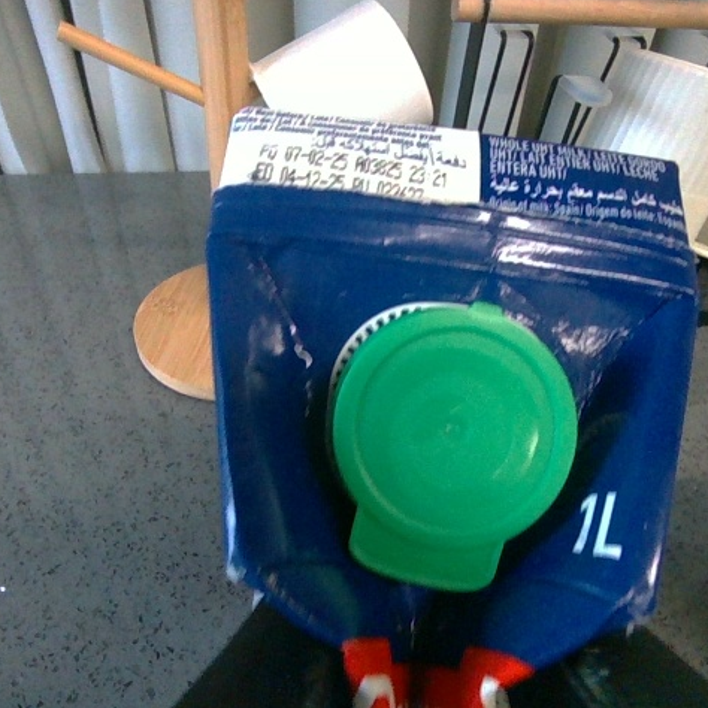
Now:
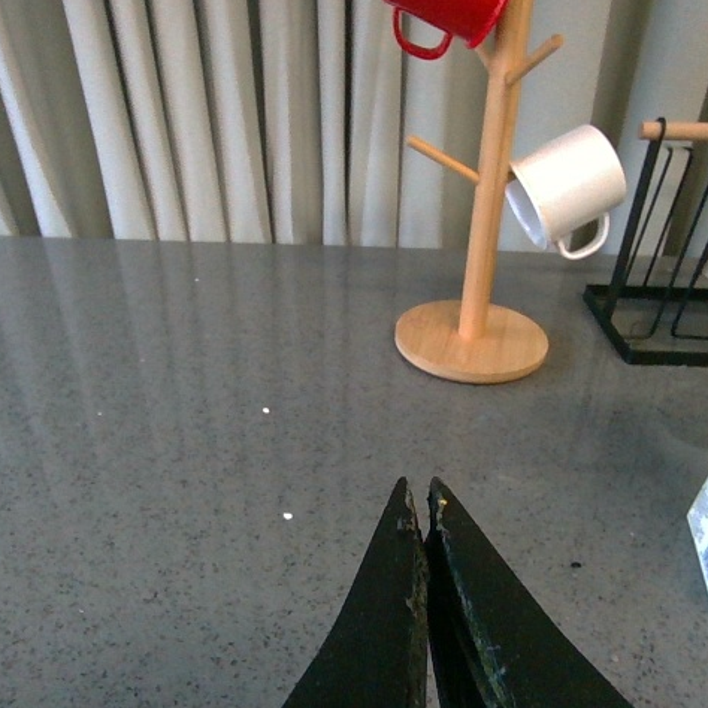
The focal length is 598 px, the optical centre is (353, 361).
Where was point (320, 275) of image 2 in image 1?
[54, 225]
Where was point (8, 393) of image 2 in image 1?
out of view
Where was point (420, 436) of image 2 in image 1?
[144, 515]
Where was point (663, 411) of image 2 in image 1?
hidden
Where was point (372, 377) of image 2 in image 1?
[92, 405]
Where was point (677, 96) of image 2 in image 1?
out of view
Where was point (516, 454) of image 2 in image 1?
hidden
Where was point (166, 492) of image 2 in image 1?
out of view
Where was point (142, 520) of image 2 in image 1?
out of view
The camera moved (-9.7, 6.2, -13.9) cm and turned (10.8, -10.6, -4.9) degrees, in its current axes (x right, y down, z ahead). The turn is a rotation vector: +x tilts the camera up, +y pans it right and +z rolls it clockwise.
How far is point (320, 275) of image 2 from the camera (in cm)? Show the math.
In image 1: (54, 225)
Lens distortion: small
With the camera's turn undone = (54, 225) rotated by (-10.8, 10.6, 4.9) degrees = (194, 327)
Disparity in x = 194 - 320 = -126 px
Pixels from centre = 194 - 353 = -159 px
Depth = (focal length · move right - pixels from centre · move ahead) / disparity = (598 · (-9.7) - (-159) · (-13.9)) / (-126) = (-5800.6 - 2210.1) / (-126) = -8010.7 / (-126) = 63.6 cm
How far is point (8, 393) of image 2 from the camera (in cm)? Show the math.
In image 1: out of view, so can't triangulate
Depth by eye ≈ 42.9 cm
